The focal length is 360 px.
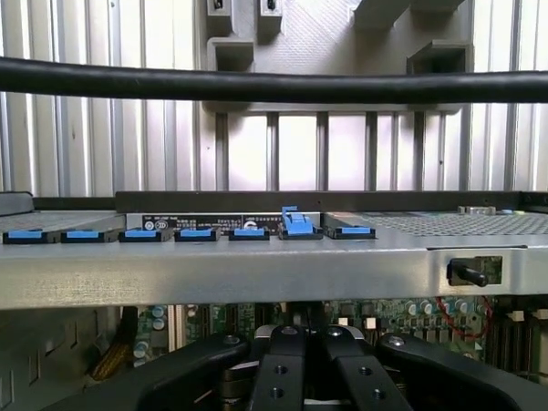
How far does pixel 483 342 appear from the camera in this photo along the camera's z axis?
281 millimetres

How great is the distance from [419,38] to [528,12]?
9.9 cm

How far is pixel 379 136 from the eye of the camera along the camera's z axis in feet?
0.948

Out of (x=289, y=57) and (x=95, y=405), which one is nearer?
(x=95, y=405)

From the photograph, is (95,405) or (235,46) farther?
(235,46)

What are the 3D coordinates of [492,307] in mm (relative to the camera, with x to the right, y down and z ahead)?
(173, 81, 279)

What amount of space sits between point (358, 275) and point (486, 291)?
0.046m

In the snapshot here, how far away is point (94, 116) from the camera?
272mm

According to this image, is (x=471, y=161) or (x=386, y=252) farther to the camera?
(x=471, y=161)

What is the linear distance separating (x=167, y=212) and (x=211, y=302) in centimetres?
16.5

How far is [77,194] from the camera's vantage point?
273mm

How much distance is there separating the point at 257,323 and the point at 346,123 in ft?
0.554

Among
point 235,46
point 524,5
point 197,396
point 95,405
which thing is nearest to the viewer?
point 95,405

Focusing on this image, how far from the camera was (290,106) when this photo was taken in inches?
10.90

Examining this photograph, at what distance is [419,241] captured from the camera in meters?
0.133

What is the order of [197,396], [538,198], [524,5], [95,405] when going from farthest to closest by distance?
[524,5] → [538,198] → [197,396] → [95,405]

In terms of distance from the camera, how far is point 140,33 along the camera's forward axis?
0.269m

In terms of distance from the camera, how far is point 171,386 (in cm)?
8.9

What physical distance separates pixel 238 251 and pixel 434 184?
0.764 feet

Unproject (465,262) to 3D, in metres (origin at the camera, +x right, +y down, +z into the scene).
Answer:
(0.064, 0.019, 0.119)

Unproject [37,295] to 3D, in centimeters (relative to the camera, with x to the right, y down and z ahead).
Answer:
(-7.2, 2.8, 10.8)

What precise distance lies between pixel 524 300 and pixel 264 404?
0.952 feet

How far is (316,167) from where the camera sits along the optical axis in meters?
0.285
